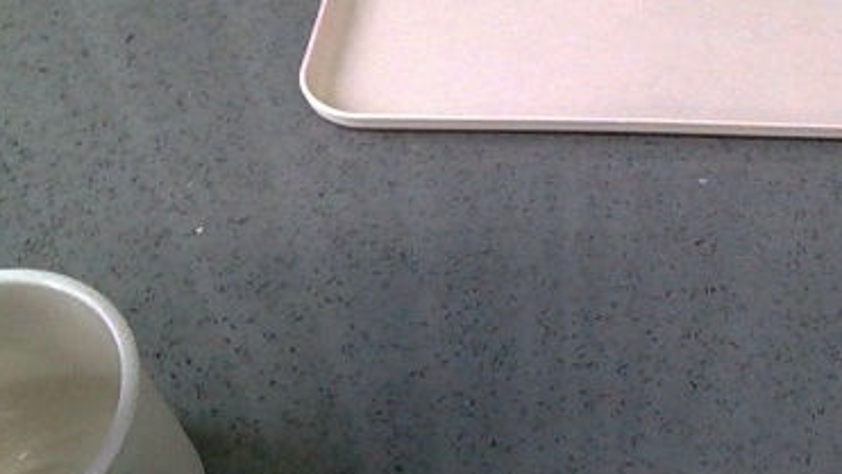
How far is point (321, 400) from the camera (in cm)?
33.7
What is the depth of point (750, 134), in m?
0.434
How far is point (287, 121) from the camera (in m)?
0.434
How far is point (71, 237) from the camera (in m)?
0.388
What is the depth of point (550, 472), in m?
0.320
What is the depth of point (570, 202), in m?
0.402
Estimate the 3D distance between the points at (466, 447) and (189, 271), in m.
0.149
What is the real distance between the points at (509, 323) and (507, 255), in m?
0.034
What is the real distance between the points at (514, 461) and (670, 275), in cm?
10.7
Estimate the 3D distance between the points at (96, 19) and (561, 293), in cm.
31.6
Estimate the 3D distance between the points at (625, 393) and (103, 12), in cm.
36.4
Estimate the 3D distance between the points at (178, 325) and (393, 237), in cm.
9.4
